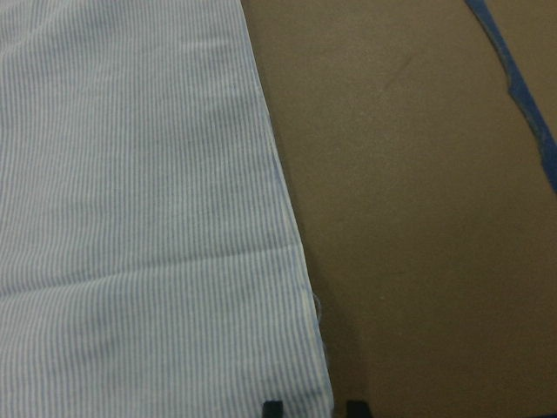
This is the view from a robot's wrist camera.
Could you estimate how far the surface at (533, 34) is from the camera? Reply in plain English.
The surface at (533, 34) appears at a camera distance of 20.6 centimeters.

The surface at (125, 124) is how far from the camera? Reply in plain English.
By my estimate, the surface at (125, 124) is 22.3 centimeters from the camera.

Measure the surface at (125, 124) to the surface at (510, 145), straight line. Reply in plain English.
Going straight from the surface at (125, 124) to the surface at (510, 145) covers 19.6 centimeters.

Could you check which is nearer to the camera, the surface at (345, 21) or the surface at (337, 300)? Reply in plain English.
When the surface at (345, 21) and the surface at (337, 300) are compared by distance to the camera, the closer is the surface at (337, 300).

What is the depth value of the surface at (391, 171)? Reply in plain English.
From the viewpoint of this photo, the surface at (391, 171) is 18.9 centimeters away.

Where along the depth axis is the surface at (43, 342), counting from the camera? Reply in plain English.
The range from the camera to the surface at (43, 342) is 17.9 centimeters.

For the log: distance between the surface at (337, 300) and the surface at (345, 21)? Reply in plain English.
A straight line from the surface at (337, 300) to the surface at (345, 21) would be 15.7 centimeters long.

